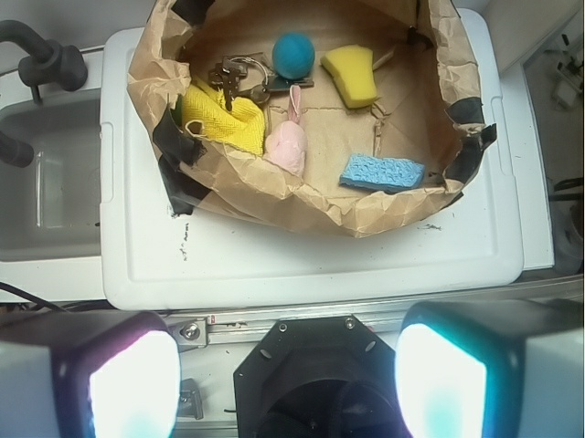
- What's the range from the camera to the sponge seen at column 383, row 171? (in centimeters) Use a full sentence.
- Looking through the camera, the sponge seen at column 383, row 171 is about 27.7 cm away.
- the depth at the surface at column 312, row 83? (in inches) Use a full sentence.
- Along the camera's viewing axis, the surface at column 312, row 83 is 12.3 in out.
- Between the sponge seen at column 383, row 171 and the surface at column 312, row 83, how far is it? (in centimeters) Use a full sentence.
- A straight line from the surface at column 312, row 83 to the sponge seen at column 383, row 171 would be 12.1 cm long.
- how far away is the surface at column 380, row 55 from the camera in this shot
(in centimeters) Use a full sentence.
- Relative to the camera, the surface at column 380, row 55 sits at a depth of 31.2 cm.
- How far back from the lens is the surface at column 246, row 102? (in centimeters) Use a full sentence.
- Along the camera's viewing axis, the surface at column 246, row 102 is 29.4 cm out.
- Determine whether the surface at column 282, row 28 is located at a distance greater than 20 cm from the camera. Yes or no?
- Yes.
